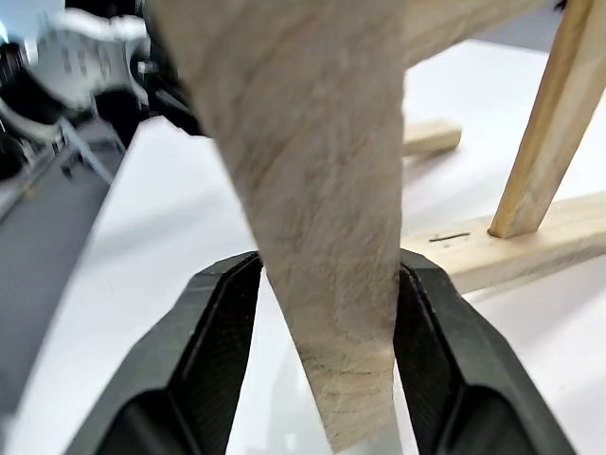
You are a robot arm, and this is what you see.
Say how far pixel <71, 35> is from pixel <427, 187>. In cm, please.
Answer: Approximately 33.9 cm
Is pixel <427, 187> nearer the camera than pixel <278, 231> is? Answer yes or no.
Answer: No
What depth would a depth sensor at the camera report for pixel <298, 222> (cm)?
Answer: Approximately 6.6 cm
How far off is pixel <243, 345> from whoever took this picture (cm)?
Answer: Approximately 7.0 cm
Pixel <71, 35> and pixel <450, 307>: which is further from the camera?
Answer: Pixel <71, 35>
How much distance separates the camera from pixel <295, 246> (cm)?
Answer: Approximately 6.7 cm
